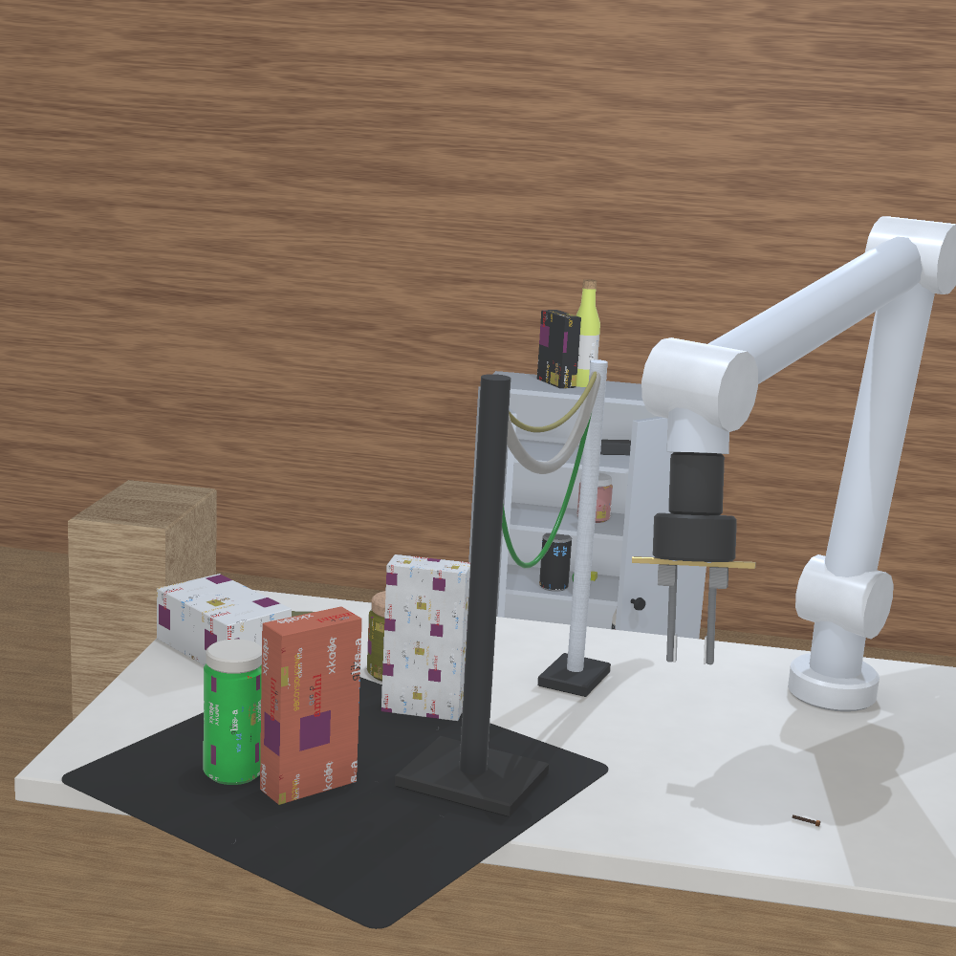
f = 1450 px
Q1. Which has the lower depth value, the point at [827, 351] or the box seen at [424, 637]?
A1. The box seen at [424, 637]

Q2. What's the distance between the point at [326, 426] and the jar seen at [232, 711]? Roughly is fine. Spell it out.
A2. Nine feet

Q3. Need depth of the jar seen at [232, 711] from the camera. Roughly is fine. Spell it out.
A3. Five feet

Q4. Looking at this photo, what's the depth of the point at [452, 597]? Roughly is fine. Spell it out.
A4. Five feet

